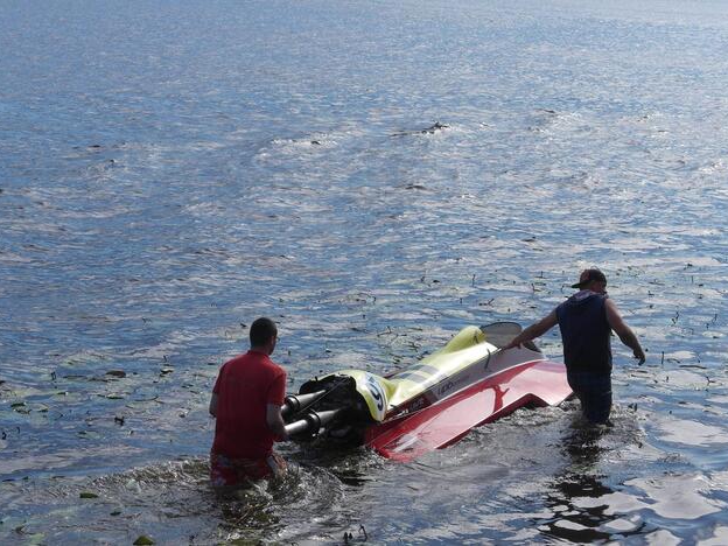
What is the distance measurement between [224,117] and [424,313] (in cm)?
2469

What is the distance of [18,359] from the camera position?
17074 mm

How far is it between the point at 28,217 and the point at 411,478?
55.0 ft

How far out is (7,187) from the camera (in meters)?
29.7

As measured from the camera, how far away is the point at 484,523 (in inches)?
465

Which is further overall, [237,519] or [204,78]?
[204,78]

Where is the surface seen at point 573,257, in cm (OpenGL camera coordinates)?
(456, 34, -2435)

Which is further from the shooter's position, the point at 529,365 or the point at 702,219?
the point at 702,219

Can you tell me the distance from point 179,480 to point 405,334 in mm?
7063

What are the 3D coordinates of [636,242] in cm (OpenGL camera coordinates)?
(625, 71, -2569)

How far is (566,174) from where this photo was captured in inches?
1353

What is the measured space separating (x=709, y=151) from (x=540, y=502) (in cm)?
2929

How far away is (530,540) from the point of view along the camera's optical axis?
11.4 metres

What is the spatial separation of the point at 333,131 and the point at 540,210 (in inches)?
509

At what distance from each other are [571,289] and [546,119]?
2454cm

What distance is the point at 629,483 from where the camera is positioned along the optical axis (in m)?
12.9

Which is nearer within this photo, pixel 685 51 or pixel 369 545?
pixel 369 545

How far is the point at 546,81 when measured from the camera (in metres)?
57.8

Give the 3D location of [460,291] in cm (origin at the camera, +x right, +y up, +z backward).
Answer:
(186, -35, -2159)

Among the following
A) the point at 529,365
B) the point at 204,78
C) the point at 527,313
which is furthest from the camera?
the point at 204,78

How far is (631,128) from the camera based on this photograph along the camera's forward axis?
43603 millimetres

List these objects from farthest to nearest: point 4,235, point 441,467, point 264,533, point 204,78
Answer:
point 204,78
point 4,235
point 441,467
point 264,533

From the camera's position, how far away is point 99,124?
131 feet
